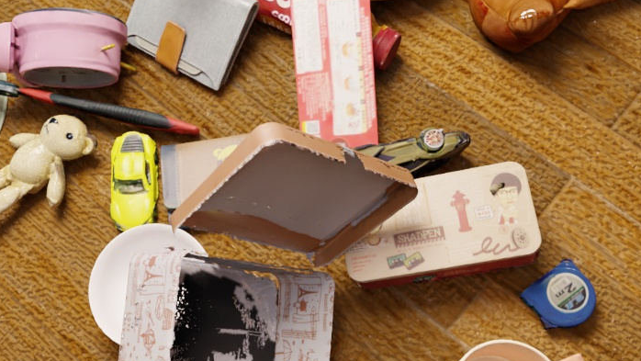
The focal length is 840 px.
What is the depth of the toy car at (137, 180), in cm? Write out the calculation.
Endpoints: (135, 131), (133, 227)
Actual size: about 9.8 cm
Size in the image = sqrt((135 - 133)^2 + (227 - 131)^2) = 96 px
Distance from the camera = focal length * actual size / size in the image = 840 * 9.8 / 96 = 85.8 cm
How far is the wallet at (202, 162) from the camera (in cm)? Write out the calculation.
Endpoints: (244, 134), (167, 214)
Actual size: about 11.0 cm
Size in the image = sqrt((244 - 167)^2 + (214 - 134)^2) = 111 px
Distance from the camera = focal length * actual size / size in the image = 840 * 11.0 / 111 = 83.2 cm
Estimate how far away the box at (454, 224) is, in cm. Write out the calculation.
Endpoints: (344, 257), (539, 225)
Actual size: about 18.1 cm
Size in the image = sqrt((539 - 344)^2 + (257 - 225)^2) = 198 px
Distance from the camera = focal length * actual size / size in the image = 840 * 18.1 / 198 = 76.8 cm
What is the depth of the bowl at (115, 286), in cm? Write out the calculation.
Endpoints: (187, 232), (96, 324)
Actual size: about 12.2 cm
Size in the image = sqrt((187 - 96)^2 + (324 - 232)^2) = 129 px
Distance from the camera = focal length * actual size / size in the image = 840 * 12.2 / 129 = 79.4 cm
